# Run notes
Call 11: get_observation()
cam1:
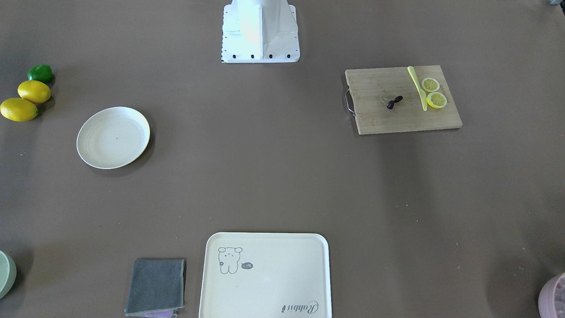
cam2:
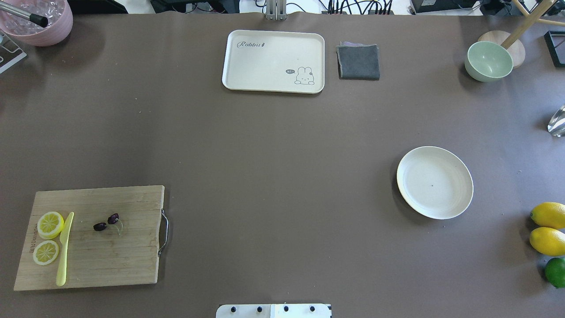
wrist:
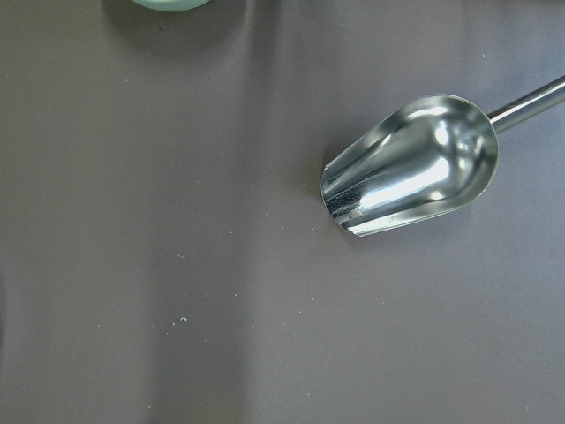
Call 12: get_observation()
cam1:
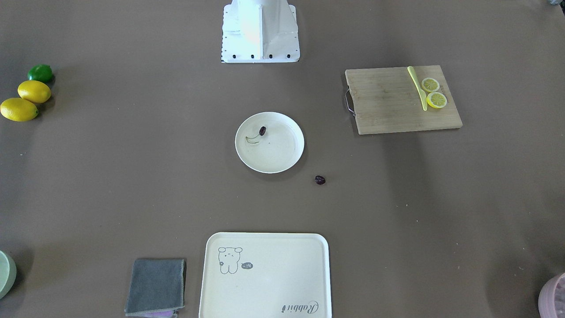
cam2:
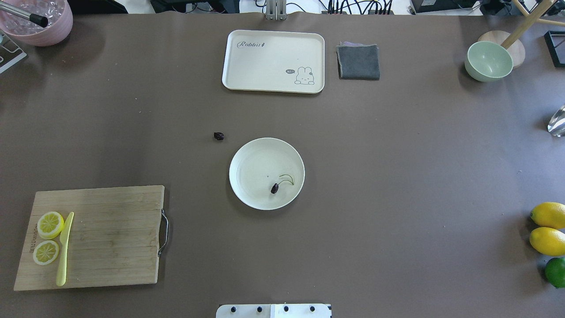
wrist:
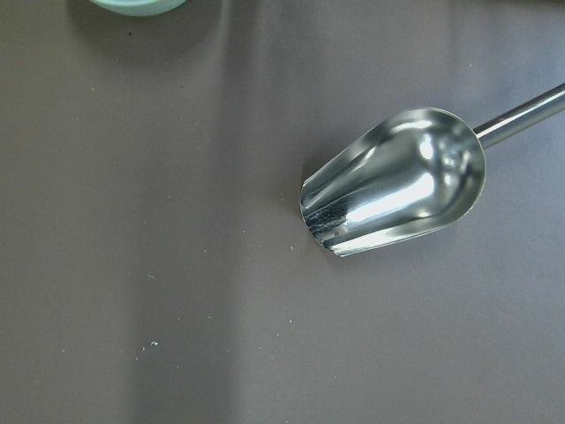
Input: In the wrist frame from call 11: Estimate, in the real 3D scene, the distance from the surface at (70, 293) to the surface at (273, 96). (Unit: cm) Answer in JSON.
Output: {"value_cm": 26.2}
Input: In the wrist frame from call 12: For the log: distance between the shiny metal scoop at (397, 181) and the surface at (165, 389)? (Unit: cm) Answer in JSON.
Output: {"value_cm": 26.5}
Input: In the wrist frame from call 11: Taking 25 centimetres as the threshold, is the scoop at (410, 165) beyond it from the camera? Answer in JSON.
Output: {"value": true}
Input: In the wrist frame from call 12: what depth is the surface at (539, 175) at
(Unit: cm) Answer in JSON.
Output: {"value_cm": 35.9}
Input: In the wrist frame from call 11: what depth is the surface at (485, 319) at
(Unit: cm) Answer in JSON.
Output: {"value_cm": 37.1}
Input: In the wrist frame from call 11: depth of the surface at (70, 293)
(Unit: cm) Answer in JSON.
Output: {"value_cm": 37.7}
